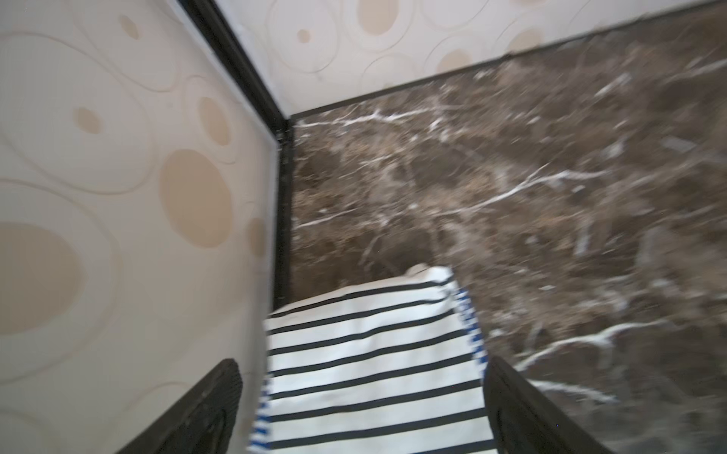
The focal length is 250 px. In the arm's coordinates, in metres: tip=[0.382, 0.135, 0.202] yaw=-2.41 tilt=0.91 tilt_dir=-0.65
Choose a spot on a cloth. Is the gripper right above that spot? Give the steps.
Cloth: at (377, 355)
Going straight down, the gripper lands at: (399, 357)
Offset right in the picture ≈ -0.021 m
Offset up in the picture ≈ 0.002 m
Picture right, in the arm's axes = (cos(yaw), sin(yaw)) = (cos(-2.41), sin(-2.41)) = (-0.744, -0.668)
Picture up, in the arm's axes = (-sin(yaw), cos(yaw)) = (0.668, -0.744)
Move = offset right * picture right + offset up * picture up = -0.021 * (-0.744, -0.668) + 0.002 * (0.668, -0.744) = (0.017, 0.013) m
Target = tip + move = (0.382, 0.135) + (0.017, 0.013) = (0.399, 0.148) m
Length of the move = sqrt(0.017^2 + 0.013^2) = 0.021 m
Lined up (within 0.02 m)? 0.021 >= 0.02, so no
